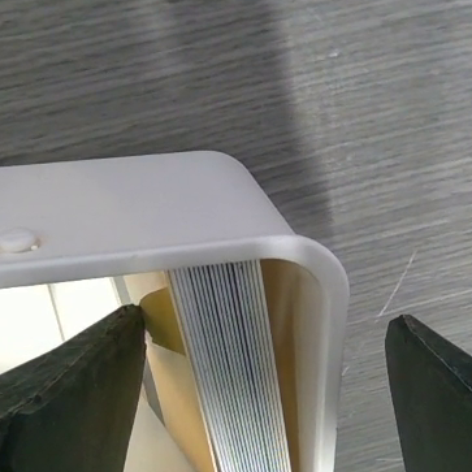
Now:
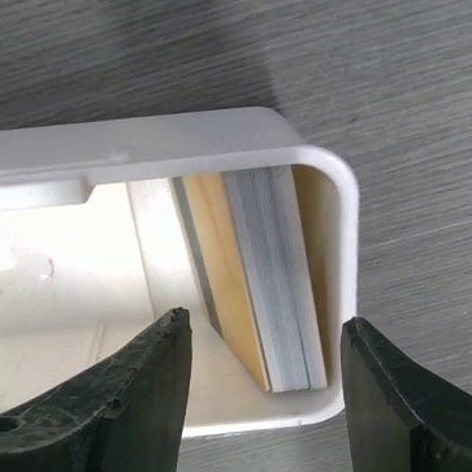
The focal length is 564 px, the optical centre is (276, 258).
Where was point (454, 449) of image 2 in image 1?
on the gripper
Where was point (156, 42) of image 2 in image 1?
[268, 47]
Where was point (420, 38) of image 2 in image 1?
out of view
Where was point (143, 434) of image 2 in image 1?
on the gripper
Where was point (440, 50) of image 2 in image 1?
out of view
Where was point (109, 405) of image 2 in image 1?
on the gripper
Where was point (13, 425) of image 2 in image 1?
on the gripper
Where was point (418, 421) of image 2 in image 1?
on the gripper
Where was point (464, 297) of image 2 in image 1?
out of view
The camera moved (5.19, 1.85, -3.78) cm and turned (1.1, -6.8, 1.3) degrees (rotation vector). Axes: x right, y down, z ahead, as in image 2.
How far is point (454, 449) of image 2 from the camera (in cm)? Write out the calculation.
In image 1: it moves with the camera, so can't triangulate
Estimated depth ≈ 5.6 cm
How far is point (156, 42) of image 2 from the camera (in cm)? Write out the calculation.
In image 1: (268, 47)
Lens distortion: small
Corrected for the turn = (268, 47) rotated by (-1.1, 6.8, -1.3) degrees = (330, 58)
Disparity in x = 330 − 156 = 174 px
Pixels from centre = 330 − 276 = 54 px
Depth = (focal length × move right − pixels from centre × move ahead) ÷ disparity = (564 × 5.19 − 54 × (-3.78)) ÷ 174 = (2927.16 − (-204.12)) ÷ 174 = 3131.28 ÷ 174 = 18.0 cm
